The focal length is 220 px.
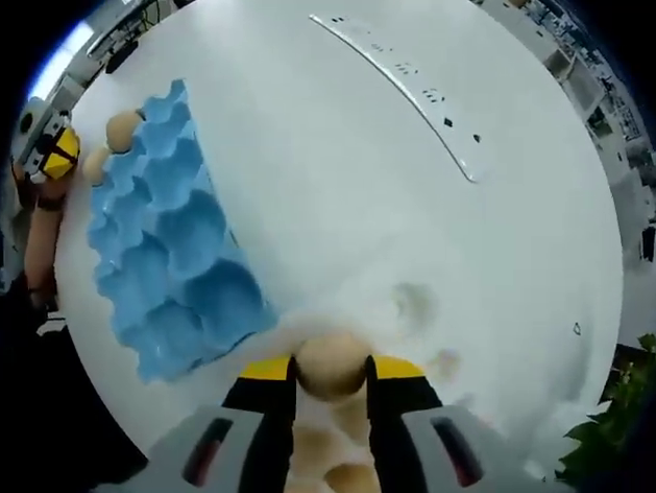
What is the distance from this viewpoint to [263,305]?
0.120 meters

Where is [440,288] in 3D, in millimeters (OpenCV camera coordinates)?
(85, 31, 149)

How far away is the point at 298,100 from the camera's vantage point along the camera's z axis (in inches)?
6.18

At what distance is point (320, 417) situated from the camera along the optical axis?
0.110 m

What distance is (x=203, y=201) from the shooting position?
120mm

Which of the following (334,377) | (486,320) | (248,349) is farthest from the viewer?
(486,320)

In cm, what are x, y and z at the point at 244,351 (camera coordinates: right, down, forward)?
(-5.0, 6.2, 11.4)

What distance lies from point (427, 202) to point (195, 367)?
0.205 m

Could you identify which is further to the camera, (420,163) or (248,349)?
(420,163)

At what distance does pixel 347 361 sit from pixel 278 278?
7.4 centimetres

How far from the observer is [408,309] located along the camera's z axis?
14.6 cm

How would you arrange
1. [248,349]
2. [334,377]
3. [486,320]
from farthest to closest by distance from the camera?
[486,320] > [248,349] > [334,377]

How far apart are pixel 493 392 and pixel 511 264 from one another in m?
0.137

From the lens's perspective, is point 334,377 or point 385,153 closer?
point 334,377

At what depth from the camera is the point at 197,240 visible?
0.125 m

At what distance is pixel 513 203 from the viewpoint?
0.155m

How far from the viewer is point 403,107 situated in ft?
0.520

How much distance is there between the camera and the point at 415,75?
16.3cm

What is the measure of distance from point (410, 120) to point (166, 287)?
0.223 m

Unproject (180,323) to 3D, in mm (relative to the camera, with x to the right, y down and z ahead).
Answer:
(-102, 52, 120)

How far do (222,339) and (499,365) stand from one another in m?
0.244

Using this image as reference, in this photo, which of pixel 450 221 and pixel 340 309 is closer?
pixel 340 309

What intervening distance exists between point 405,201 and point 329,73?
0.141m
